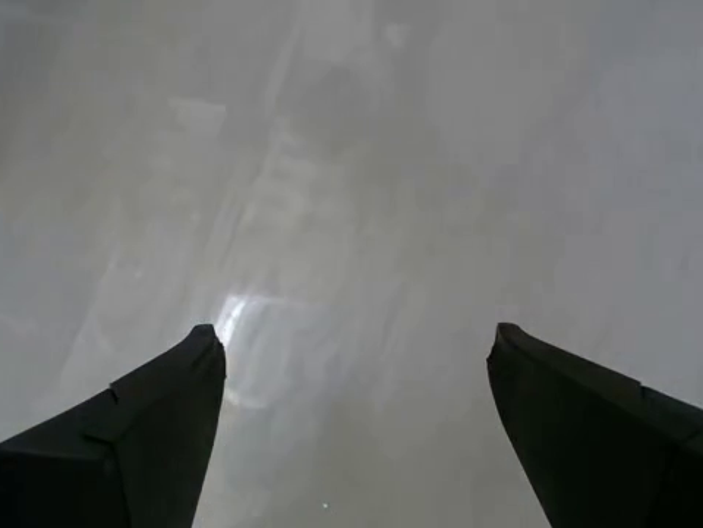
distance from point (x=62, y=320) to point (x=321, y=206) (centimetres):
12.4
point-to-point distance point (x=636, y=144)–point (x=653, y=188) (centimetres):
2.2
point (x=204, y=311) depth value (centimetres):
19.9
